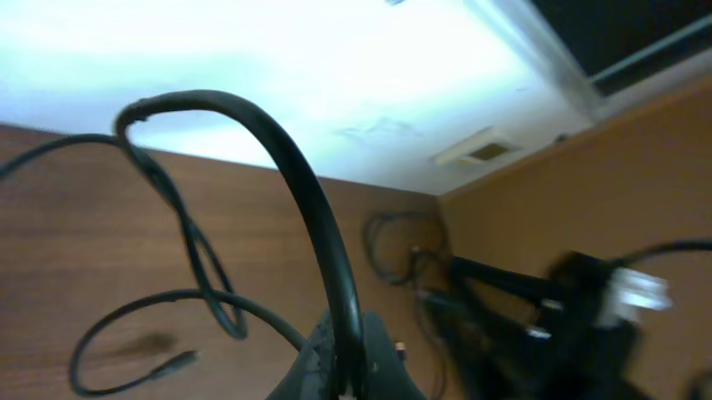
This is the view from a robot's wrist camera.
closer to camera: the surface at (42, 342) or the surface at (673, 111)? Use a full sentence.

Between the surface at (42, 342) and the surface at (673, 111), the one closer to the camera is the surface at (42, 342).

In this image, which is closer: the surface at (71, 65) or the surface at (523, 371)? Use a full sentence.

Of the surface at (523, 371) and the surface at (71, 65), the one nearer the lens is the surface at (523, 371).

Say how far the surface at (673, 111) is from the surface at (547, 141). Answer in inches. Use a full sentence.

Between the surface at (673, 111) and the surface at (547, 141), the distance is 7.8 inches.

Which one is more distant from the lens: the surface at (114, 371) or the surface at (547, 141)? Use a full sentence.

Between the surface at (114, 371) and the surface at (547, 141), the one lying at greater depth is the surface at (547, 141).

